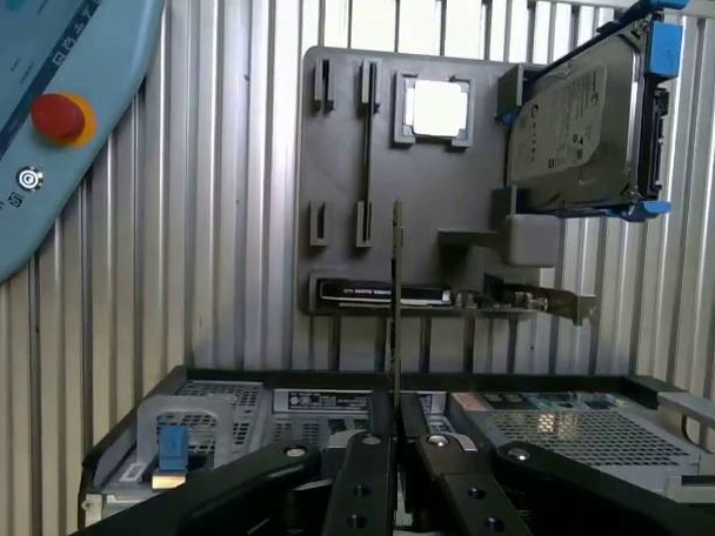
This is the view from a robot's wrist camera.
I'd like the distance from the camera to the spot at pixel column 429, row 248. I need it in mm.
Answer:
It's roughly 389mm from the lens.
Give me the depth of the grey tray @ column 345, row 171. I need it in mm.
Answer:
The grey tray @ column 345, row 171 sits about 376mm away.
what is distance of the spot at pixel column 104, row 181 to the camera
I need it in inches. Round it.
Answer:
Looks like 14in.
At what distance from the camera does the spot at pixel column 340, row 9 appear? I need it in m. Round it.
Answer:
Approximately 0.38m.
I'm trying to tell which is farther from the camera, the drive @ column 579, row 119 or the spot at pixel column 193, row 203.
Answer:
It's the spot at pixel column 193, row 203.
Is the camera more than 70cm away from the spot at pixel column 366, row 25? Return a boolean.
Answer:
False
